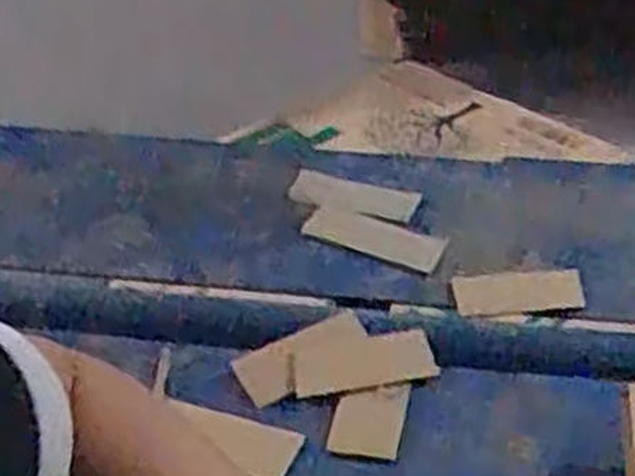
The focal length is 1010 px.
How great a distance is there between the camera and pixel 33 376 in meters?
0.37

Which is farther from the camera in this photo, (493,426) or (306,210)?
(306,210)

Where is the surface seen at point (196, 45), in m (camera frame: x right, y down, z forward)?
(-0.091, -0.145, 0.761)

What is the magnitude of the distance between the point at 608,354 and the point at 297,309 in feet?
0.61

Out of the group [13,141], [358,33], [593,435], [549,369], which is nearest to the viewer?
[593,435]

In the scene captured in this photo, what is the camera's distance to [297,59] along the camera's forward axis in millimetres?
702

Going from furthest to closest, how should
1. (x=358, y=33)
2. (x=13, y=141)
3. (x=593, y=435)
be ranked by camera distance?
(x=13, y=141)
(x=358, y=33)
(x=593, y=435)

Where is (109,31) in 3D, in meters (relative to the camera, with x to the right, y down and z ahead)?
(-0.163, -0.162, 0.794)

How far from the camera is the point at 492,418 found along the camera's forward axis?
54.1 centimetres

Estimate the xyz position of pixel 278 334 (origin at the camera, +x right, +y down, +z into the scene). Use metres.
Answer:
(-0.023, 0.057, 0.607)

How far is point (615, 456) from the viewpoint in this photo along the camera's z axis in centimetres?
49.9

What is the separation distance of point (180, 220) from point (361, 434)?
219mm

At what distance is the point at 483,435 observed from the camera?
20.99 inches

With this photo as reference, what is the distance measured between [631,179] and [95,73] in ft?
1.42

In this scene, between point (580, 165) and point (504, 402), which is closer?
point (504, 402)

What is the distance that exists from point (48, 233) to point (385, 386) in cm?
26.0

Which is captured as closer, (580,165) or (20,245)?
(580,165)

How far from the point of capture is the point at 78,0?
0.77 meters

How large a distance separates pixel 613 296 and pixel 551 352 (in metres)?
0.13

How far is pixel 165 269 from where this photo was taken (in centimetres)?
66.6

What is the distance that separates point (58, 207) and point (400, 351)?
0.866 ft

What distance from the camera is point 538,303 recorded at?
24.38 inches

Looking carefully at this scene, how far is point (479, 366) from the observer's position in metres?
0.58
